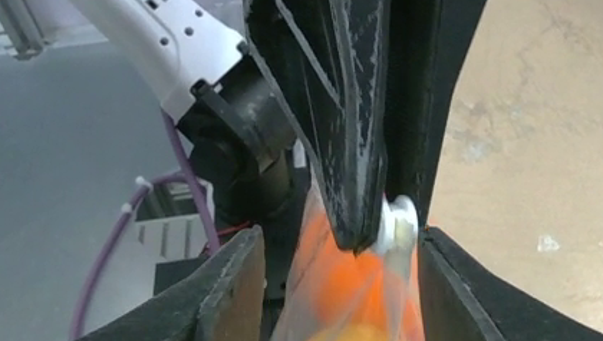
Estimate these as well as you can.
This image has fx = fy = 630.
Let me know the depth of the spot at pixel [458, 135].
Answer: 571 mm.
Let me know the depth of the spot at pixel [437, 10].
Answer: 146 mm.
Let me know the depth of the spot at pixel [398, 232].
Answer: 154 mm.
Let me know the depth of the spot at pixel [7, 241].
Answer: 552 mm.
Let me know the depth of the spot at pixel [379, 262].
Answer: 160 mm.
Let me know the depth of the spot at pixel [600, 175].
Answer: 520 mm.
